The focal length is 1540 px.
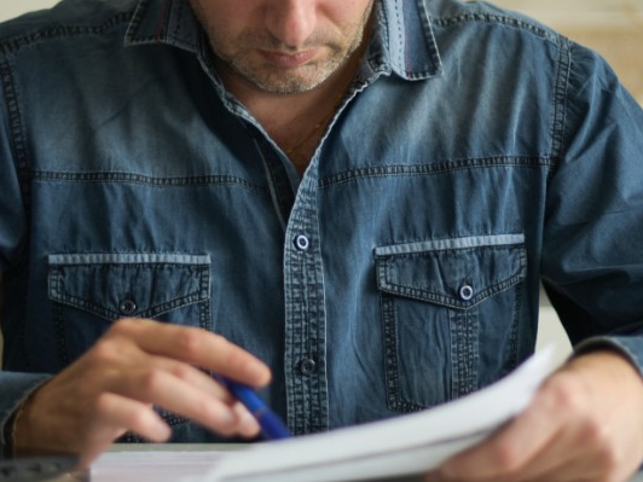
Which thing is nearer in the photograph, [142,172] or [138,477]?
[138,477]

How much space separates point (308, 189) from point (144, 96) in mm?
209

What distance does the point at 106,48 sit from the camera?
5.44ft

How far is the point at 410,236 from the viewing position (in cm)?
161

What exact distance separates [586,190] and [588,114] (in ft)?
0.27

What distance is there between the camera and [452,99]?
1.65 metres

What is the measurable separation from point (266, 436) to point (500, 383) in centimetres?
42

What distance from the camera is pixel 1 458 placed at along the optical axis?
42.3 inches

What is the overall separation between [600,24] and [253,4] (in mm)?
1555

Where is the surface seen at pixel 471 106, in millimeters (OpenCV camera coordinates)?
(160, -143, 1643)

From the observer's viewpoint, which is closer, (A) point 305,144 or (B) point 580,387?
(B) point 580,387

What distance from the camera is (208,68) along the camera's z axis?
162 cm

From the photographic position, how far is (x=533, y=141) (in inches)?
64.0

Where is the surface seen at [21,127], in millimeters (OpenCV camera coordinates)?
(-315, -119, 1596)

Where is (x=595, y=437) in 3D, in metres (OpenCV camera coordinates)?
(0.18, 0.13, 1.03)

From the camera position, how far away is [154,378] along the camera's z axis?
1.03 m

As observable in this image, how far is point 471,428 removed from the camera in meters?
0.98

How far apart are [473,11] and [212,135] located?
0.33 m

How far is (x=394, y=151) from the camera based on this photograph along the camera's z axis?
1.62 metres

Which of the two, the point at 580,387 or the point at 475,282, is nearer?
the point at 580,387

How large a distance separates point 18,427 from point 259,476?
27 centimetres
